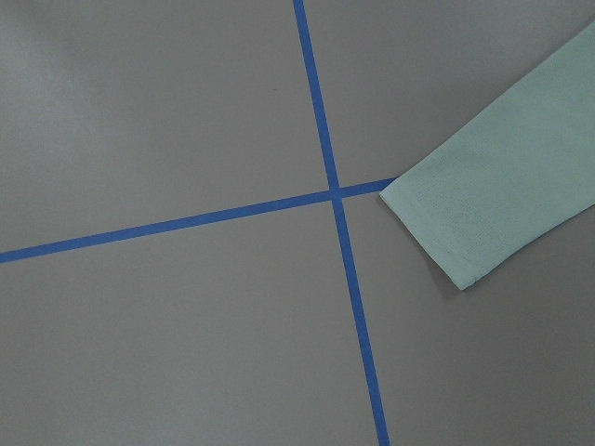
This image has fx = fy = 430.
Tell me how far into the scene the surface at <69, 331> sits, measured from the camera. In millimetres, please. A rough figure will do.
418
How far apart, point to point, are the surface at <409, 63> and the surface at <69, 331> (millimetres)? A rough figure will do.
421
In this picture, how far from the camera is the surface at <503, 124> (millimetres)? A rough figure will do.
415
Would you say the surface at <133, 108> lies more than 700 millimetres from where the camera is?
no
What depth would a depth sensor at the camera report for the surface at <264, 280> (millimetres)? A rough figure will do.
414
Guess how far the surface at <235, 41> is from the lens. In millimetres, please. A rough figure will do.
429
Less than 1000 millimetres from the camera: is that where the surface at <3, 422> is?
yes
